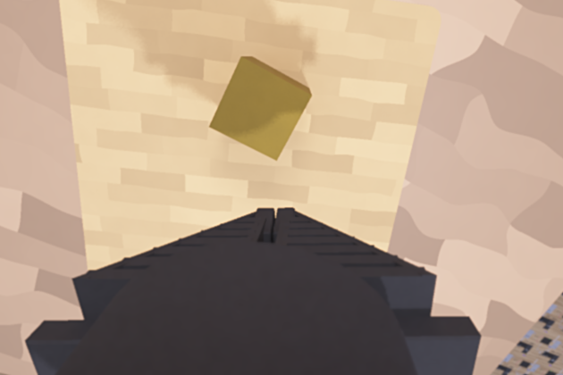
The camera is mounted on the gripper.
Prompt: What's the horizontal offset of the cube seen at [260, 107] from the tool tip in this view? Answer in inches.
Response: 0.7 left

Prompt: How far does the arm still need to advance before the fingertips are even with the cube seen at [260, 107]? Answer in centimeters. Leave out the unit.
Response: 10.2

